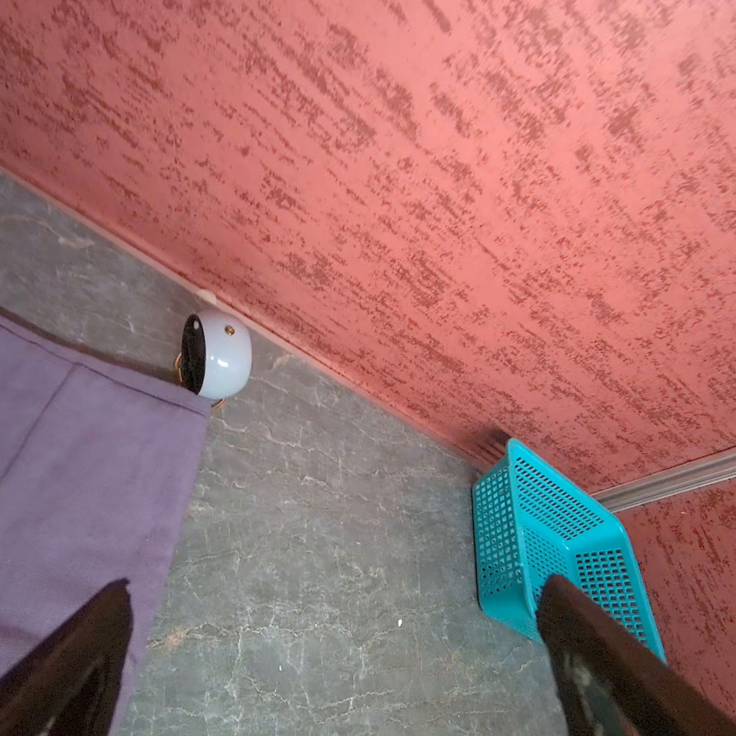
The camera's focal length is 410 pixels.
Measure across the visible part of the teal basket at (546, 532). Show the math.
True size ≈ 36.4 cm
Edges: (473, 505), (663, 651)
Size in the image = √((663 - 473)² + (651 - 505)²) = 240 px
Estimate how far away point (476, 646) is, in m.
0.561
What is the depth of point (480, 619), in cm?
58.8
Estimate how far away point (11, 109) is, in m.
0.437
